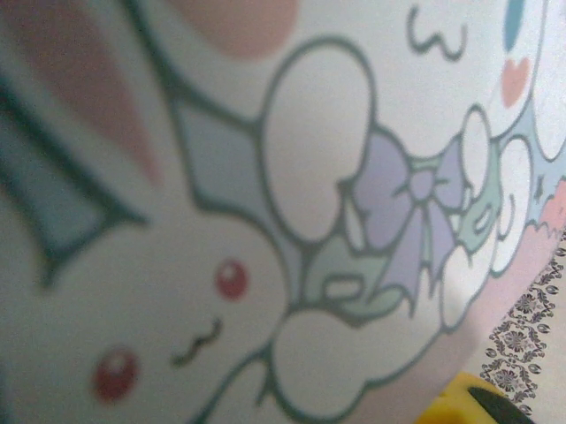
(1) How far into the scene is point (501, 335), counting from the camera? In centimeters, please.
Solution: Approx. 53.3 cm
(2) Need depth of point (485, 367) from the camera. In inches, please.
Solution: Approx. 21.0 in
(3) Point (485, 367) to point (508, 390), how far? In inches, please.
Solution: Approx. 1.5 in
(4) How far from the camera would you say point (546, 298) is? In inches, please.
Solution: Approx. 20.3 in
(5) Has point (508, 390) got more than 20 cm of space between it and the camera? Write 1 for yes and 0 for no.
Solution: 1
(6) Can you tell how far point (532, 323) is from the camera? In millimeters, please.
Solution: Approx. 516 mm
